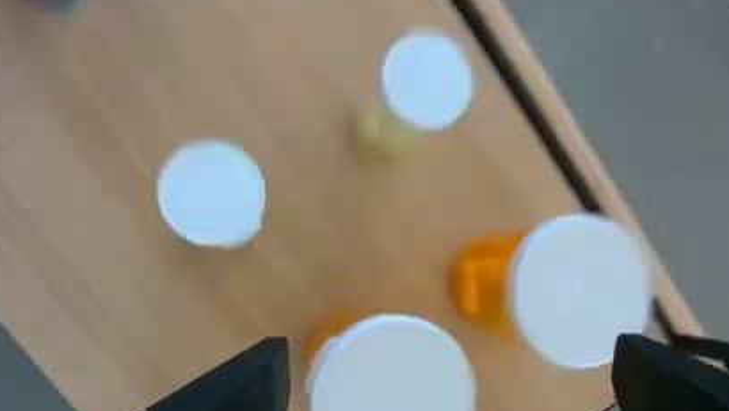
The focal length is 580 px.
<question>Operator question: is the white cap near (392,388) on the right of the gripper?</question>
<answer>nope</answer>
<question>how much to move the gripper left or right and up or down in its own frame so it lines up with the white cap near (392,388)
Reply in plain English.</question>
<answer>The alignment correction needed for the white cap near (392,388) in the end effector's frame is 0.6 in to the left and 1.0 in down.</answer>
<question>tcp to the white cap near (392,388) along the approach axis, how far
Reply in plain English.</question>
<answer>Along the gripper's pointing direction, the white cap near (392,388) lies ahead of the fingertips by 1.4 in.</answer>
